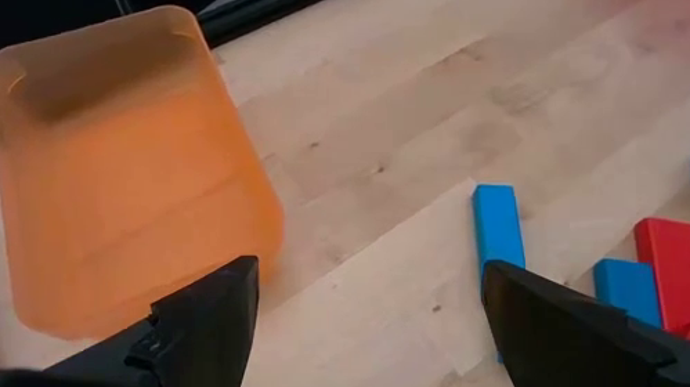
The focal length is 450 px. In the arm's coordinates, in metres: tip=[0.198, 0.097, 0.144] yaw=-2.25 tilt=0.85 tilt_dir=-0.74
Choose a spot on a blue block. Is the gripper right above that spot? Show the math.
Blue block: at (499, 231)
Where the gripper would land: (330, 377)
Error right in the picture ≈ 0.106 m
Error up in the picture ≈ 0.084 m
Picture right, in the arm's axes = (cos(yaw), sin(yaw)) = (cos(-2.25), sin(-2.25)) = (-0.628, -0.778)
Picture up, in the arm's axes = (-sin(yaw), cos(yaw)) = (0.778, -0.628)
Move = error right * picture right + error up * picture up = 0.106 * (-0.628, -0.778) + 0.084 * (0.778, -0.628) = (-0.001, -0.135) m
Goal = tip + move = (0.198, 0.097) + (-0.001, -0.135) = (0.197, -0.038) m
Distance to move = sqrt((-0.001)^2 + (-0.135)^2) = 0.135 m
Lined up (within 0.02 m)? 0.135 >= 0.02, so no
